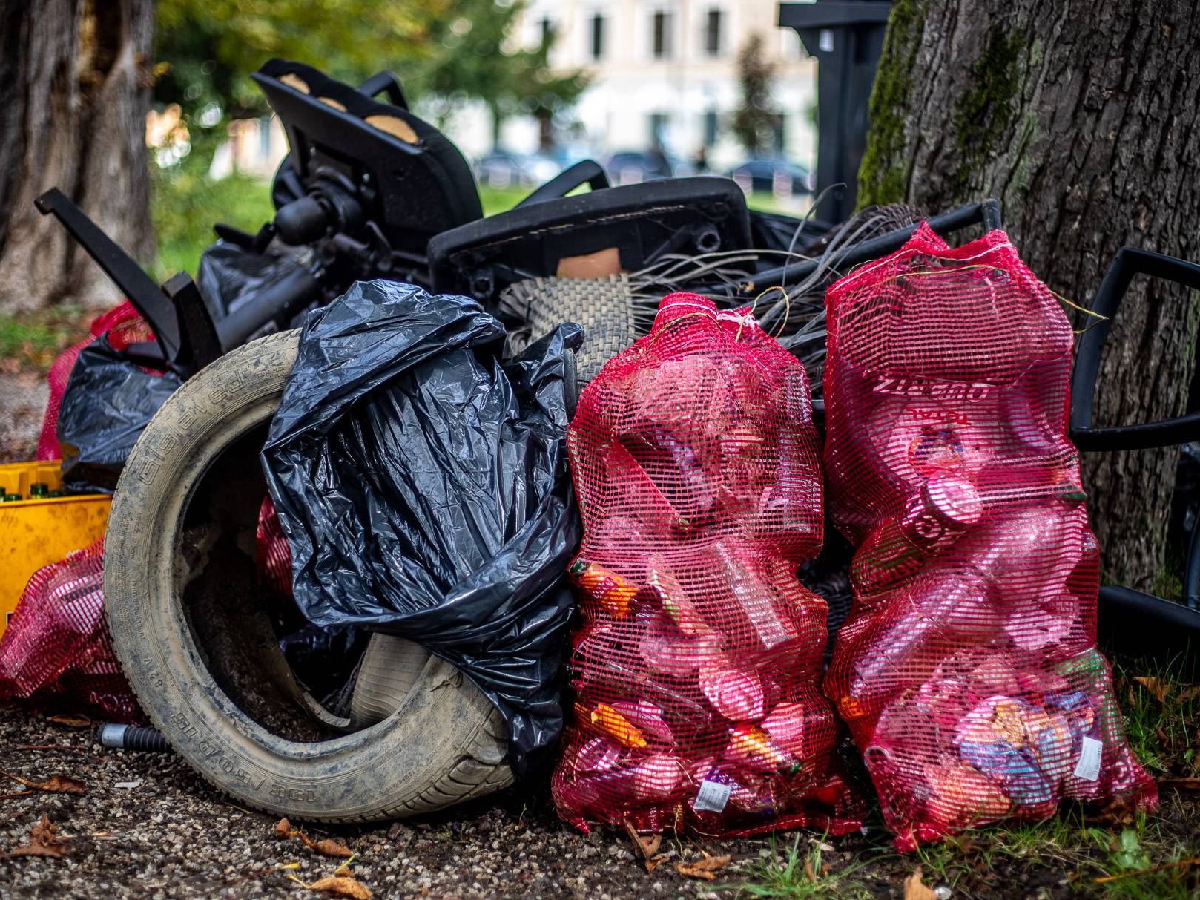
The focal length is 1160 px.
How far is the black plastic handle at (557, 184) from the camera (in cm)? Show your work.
Opposite edges: (515, 207), (610, 185)
Physical size ≈ 30.5 cm
Size in pixels = √((610 - 515)² + (207 - 185)²) = 98 px
Depth = focal length × physical size / size in pixels = 1160 × 30.5 / 98 = 361.0 cm
